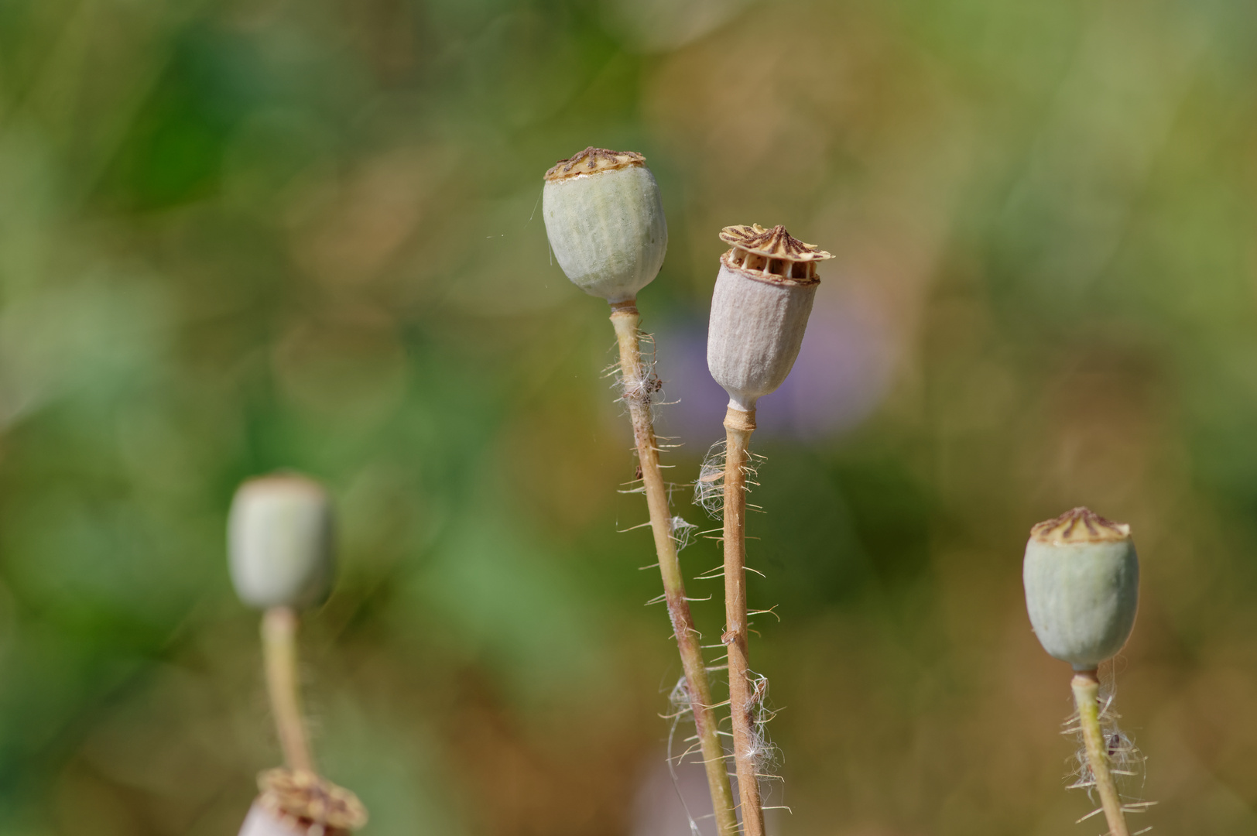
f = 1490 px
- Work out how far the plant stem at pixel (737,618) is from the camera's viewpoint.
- 11.6 centimetres.
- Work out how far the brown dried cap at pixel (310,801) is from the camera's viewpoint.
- 13.5 centimetres.
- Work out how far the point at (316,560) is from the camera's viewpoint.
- 15.3 centimetres.
